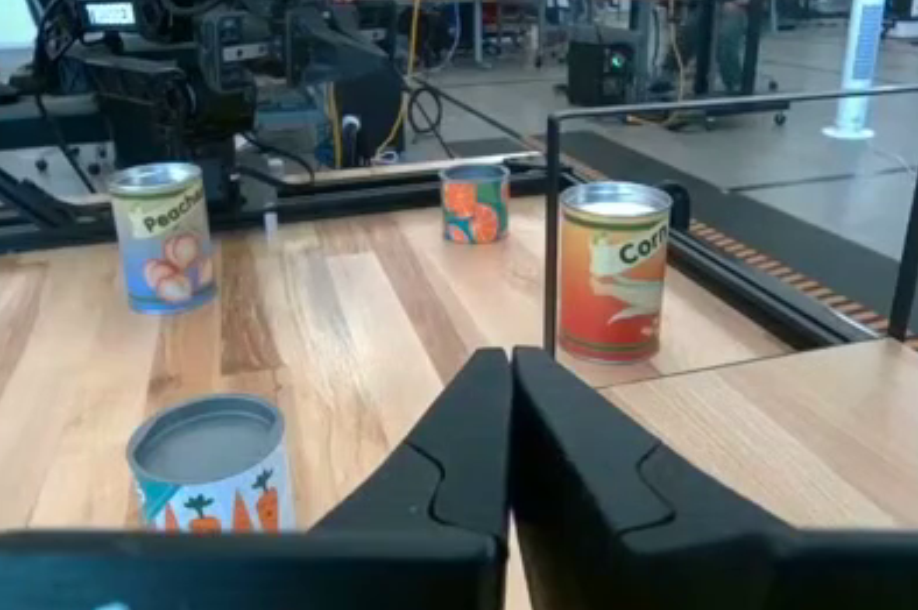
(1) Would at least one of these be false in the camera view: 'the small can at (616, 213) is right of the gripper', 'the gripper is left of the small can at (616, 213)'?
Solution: no
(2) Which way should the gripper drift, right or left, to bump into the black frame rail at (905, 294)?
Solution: right
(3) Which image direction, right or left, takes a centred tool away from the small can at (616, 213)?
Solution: left
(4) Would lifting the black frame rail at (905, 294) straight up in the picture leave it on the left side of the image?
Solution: no
